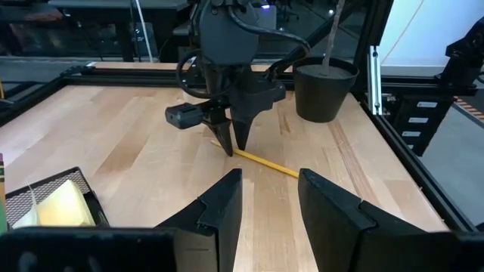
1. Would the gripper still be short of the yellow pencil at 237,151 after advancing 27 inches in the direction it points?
no
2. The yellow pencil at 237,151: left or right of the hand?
left
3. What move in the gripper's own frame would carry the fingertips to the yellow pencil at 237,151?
left: 0.9 inches, down: 4.1 inches and forward: 10.9 inches
